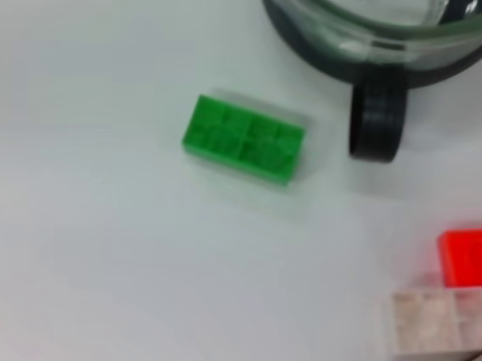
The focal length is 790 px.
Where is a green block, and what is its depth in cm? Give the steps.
Location: (246, 138)
Edges: (190, 122), (297, 157)
Size in the image = sqrt((297 - 190)^2 + (157 - 122)^2) = 113 px
Physical size: about 3.2 cm
Depth = focal length * physical size / size in the image = 790 * 3.2 / 113 = 22.4 cm
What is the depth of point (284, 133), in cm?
22.4
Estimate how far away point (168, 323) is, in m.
0.218
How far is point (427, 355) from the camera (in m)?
0.210
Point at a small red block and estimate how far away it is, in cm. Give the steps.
Location: (474, 256)
Edges: (473, 229), (477, 287)
Size in the image = sqrt((477 - 473)^2 + (287 - 229)^2) = 58 px
Physical size: about 1.5 cm
Depth = focal length * physical size / size in the image = 790 * 1.5 / 58 = 20.4 cm
